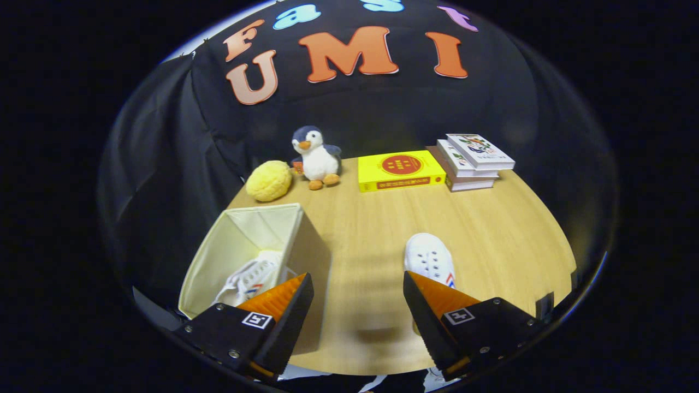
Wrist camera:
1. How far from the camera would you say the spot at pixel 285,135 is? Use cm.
about 77.0 centimeters
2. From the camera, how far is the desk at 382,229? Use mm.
about 408 millimeters
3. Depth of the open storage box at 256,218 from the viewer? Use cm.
about 29.6 centimeters
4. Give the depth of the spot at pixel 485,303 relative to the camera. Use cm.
about 6.5 centimeters
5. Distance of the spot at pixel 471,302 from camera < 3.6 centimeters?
no
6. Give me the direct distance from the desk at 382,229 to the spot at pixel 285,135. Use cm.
about 70.3 centimeters
